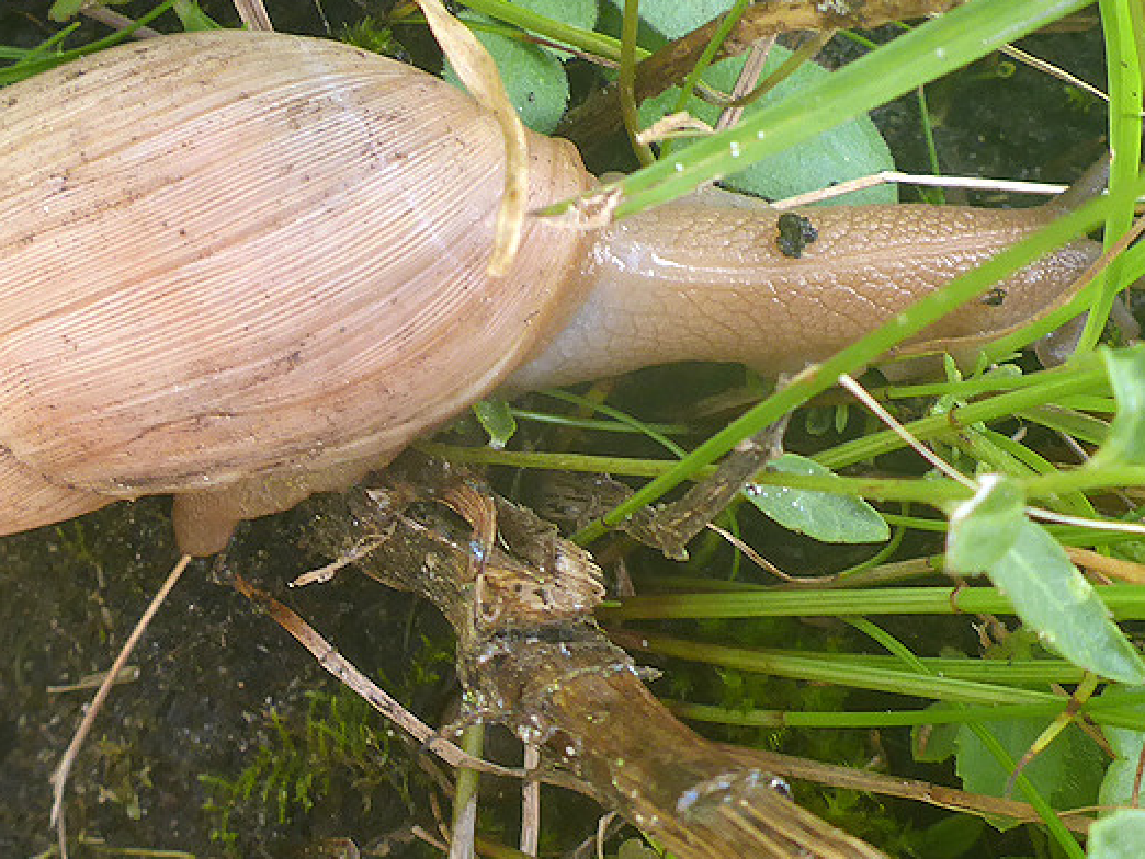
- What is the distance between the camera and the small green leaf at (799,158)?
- Roughly 3.3 in.
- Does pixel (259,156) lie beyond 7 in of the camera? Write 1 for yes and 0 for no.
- 0
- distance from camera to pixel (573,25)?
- I'd say 3.3 in.
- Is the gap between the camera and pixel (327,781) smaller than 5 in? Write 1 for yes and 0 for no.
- 1
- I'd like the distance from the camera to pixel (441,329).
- Close to 3.1 in.
